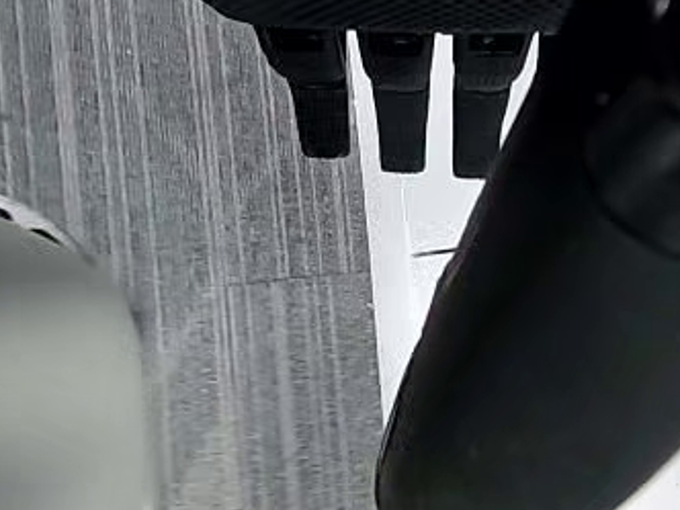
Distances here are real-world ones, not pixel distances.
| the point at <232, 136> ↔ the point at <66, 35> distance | 0.16 m. |
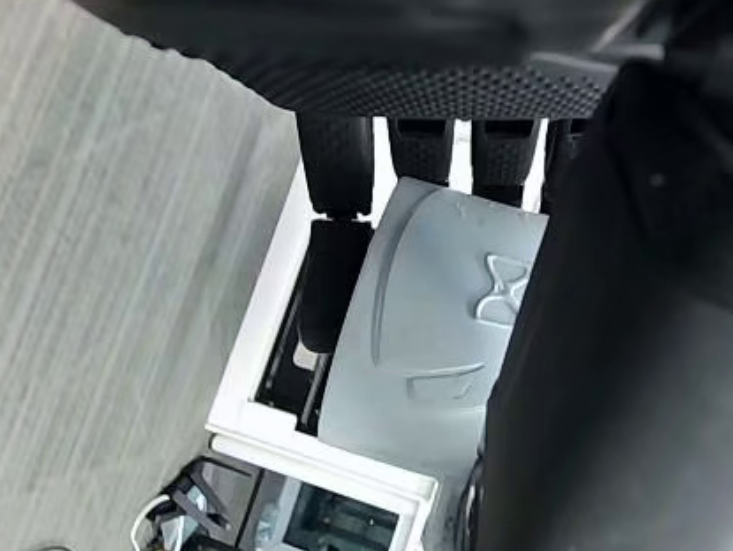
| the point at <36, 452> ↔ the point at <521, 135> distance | 1.24 m. |
